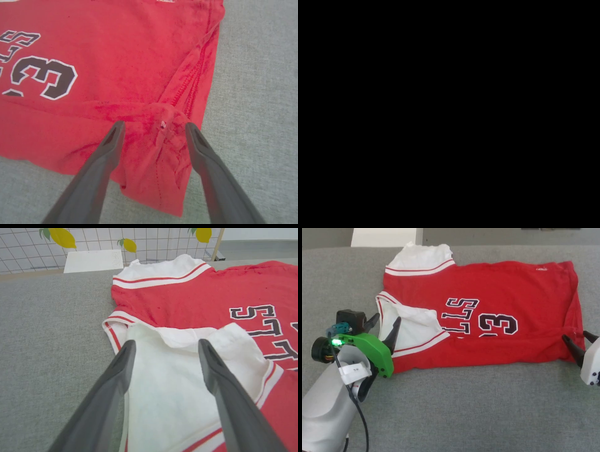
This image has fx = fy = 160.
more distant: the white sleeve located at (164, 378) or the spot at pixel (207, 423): The white sleeve located at (164, 378).
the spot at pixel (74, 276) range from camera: 26 centimeters.
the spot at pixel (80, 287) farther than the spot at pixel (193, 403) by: 10 centimeters.
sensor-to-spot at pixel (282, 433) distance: 13 centimeters.
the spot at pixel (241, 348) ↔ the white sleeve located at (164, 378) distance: 8 centimeters.
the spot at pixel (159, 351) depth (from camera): 17 centimeters.
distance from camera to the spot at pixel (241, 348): 15 centimeters.
